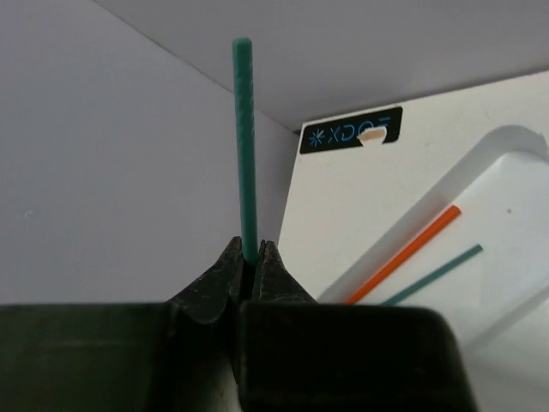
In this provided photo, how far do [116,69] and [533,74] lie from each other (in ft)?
1.004

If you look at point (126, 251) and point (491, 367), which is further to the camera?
point (126, 251)

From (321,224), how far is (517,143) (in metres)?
0.159

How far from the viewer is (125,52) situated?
0.903ft

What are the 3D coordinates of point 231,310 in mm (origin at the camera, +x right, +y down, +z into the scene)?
(-8, 22, 73)

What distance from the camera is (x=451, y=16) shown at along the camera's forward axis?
0.205 m

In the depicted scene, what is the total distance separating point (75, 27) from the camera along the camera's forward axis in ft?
0.819

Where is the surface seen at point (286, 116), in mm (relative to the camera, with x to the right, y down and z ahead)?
(21, -102, 371)

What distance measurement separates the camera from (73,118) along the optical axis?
0.250 m

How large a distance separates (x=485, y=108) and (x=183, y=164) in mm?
248

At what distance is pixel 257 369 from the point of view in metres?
0.030

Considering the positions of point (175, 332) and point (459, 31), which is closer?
point (175, 332)

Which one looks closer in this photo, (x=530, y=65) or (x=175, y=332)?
(x=175, y=332)

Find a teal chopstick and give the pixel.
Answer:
(244, 147)

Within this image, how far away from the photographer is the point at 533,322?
0.606 ft

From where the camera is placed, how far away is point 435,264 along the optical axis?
0.230 m

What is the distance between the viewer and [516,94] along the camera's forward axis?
8.98 inches

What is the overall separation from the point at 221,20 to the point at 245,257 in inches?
8.29
